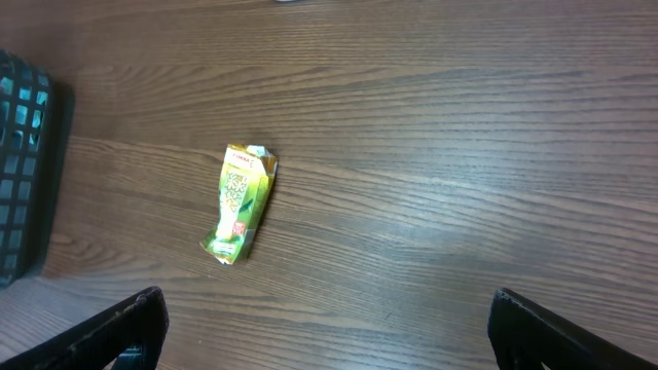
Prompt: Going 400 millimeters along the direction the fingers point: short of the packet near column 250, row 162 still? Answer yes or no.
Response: No.

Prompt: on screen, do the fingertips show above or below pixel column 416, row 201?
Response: Below.

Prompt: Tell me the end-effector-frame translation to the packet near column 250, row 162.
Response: Left: 89 millimeters, down: 67 millimeters and forward: 288 millimeters.

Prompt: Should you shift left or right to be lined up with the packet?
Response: Left.

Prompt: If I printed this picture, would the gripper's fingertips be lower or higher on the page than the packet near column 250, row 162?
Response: Lower.

